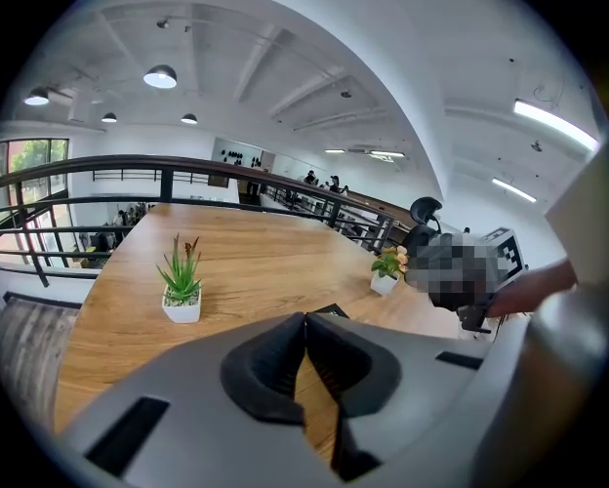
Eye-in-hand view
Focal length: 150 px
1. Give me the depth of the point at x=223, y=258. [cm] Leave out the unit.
34.0
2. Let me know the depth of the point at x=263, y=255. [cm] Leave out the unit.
41.5
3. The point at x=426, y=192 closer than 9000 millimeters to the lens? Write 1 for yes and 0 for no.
1
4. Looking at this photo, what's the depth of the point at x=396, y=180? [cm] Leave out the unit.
426.3
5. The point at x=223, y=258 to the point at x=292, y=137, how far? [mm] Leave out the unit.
6356
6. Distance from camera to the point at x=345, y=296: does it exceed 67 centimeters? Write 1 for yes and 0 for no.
0
